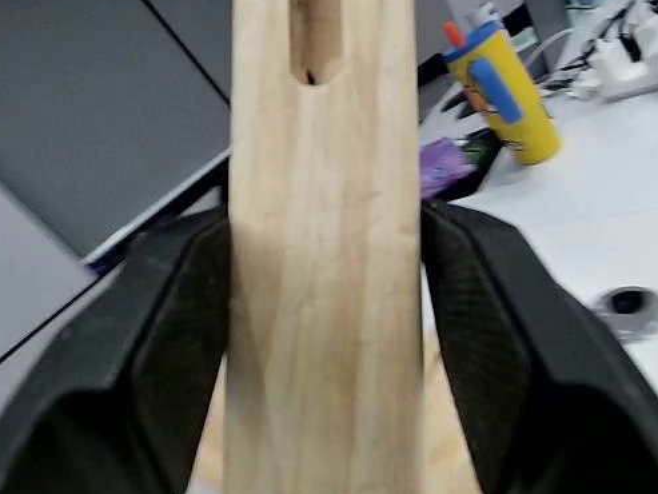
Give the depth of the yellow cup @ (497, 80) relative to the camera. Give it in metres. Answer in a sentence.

In this image, the depth of the yellow cup @ (497, 80) is roughly 0.525 metres.

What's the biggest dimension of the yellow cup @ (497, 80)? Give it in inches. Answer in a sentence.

The overall length of the yellow cup @ (497, 80) works out to 8.3 inches.

